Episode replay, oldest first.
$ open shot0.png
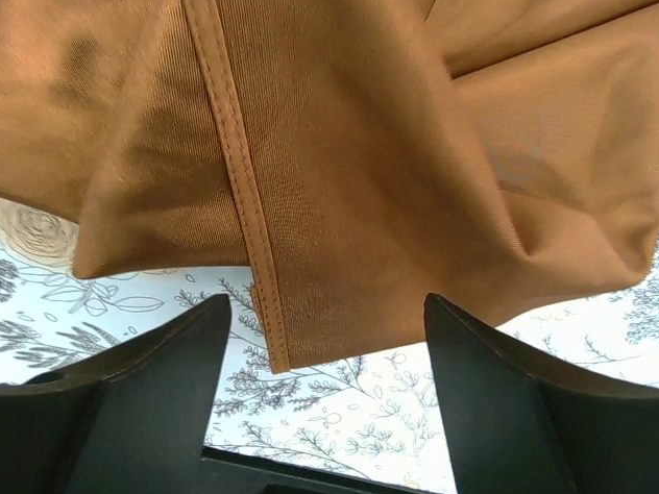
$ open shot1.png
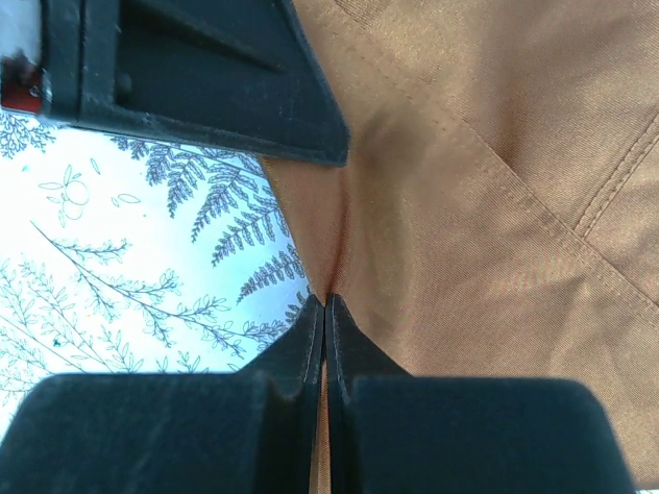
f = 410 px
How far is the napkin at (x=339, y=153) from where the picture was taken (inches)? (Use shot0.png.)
5.2
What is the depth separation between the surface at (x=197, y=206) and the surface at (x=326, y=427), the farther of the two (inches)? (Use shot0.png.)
4.2
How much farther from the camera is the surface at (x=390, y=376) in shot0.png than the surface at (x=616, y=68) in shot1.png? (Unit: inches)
3.2
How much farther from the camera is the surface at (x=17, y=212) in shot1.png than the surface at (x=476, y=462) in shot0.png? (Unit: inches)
2.8
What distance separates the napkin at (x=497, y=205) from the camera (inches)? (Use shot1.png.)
6.1
